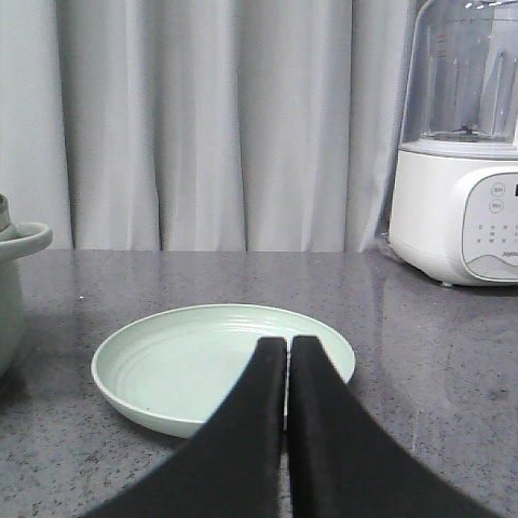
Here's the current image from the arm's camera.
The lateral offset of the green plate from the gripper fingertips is 97 millimeters left.
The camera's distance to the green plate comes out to 432 millimeters.
